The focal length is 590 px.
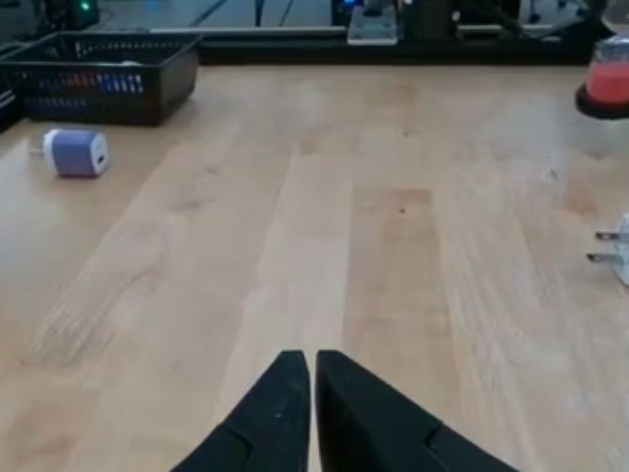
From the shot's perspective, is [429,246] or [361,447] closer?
[361,447]

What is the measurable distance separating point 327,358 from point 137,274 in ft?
0.706

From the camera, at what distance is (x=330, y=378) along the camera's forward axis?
3.62 inches

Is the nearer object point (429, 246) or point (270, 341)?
point (270, 341)

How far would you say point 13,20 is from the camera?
11.290 feet

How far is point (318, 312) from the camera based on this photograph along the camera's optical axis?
27.1 cm

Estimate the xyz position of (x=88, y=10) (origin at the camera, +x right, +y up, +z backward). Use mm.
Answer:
(-1430, 1426, -3661)

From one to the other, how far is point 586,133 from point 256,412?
44.0cm

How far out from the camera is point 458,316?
270 millimetres

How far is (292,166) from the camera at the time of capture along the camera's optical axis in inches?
16.11

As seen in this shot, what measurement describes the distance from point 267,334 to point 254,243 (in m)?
0.078

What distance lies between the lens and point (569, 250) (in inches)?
12.51

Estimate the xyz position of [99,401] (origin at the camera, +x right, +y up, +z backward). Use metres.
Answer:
(-0.084, -0.065, -0.221)

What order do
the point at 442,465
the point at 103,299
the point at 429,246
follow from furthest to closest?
1. the point at 429,246
2. the point at 103,299
3. the point at 442,465

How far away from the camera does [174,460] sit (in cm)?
19.8

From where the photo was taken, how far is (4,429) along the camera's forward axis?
0.680ft

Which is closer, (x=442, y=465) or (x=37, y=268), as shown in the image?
(x=442, y=465)

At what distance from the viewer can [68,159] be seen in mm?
386

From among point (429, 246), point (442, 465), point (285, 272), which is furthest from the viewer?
point (429, 246)

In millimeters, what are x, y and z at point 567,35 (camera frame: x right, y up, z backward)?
(240, 191, -602)

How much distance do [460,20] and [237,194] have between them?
398 millimetres

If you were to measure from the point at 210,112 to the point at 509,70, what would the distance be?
0.951 ft

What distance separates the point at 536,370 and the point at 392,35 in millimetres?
464
